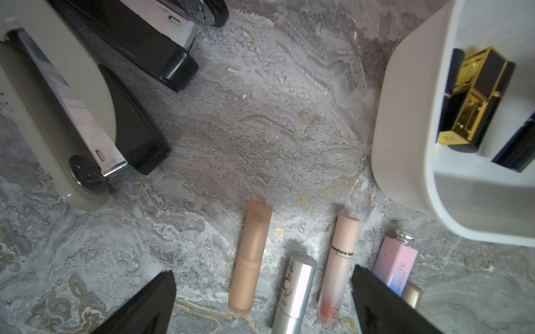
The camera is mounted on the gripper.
Q1. Which side of the pale pink gloss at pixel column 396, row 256 do I put my fingers on to slide it closer to the gripper, right or left, in the camera view? Answer in JSON.
A1. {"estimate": "right"}

Q2. In a horizontally flipped print of this photo, which half, right or left, should you tell a friend to check for the pale pink gloss? Answer in JSON.
A2. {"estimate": "left"}

